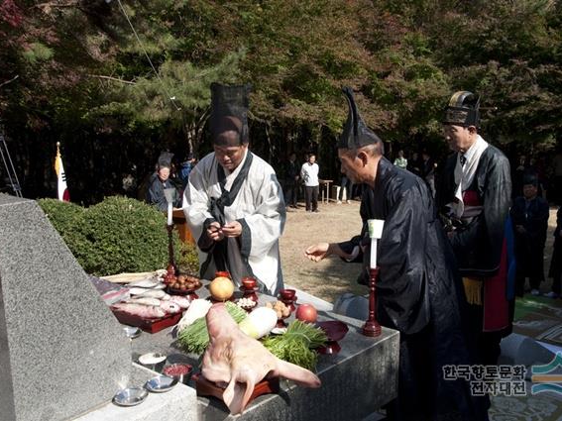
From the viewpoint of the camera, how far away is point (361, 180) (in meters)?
3.34

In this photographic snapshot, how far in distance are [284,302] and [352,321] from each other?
0.43 m

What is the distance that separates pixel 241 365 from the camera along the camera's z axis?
2.33m

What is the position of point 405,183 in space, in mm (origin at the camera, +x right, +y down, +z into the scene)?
(722, -155, 3171)

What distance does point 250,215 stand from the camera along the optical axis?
4.12 m

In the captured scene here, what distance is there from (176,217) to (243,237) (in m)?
3.98

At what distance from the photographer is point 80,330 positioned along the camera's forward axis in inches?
88.5

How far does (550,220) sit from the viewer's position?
1401cm

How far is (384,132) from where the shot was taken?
17581 millimetres

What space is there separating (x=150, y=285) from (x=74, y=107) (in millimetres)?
8484

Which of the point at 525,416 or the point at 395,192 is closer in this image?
the point at 395,192

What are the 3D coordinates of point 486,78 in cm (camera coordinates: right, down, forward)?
(647, -416, 1724)

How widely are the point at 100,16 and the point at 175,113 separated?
250 centimetres

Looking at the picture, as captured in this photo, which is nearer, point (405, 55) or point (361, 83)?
point (361, 83)

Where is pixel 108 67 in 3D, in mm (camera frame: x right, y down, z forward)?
(-3481, -2883, 11229)

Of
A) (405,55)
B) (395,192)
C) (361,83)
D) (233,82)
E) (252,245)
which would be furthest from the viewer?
(405,55)

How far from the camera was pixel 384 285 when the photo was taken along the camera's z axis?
3.11 metres

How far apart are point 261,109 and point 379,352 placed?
34.7 feet

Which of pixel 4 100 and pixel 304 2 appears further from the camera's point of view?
pixel 304 2

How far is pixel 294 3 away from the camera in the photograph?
41.0 ft

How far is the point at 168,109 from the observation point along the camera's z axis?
10.7 meters

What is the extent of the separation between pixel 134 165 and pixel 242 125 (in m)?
13.8

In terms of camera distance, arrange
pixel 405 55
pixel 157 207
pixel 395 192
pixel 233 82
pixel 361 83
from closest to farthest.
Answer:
pixel 395 192 < pixel 157 207 < pixel 233 82 < pixel 361 83 < pixel 405 55
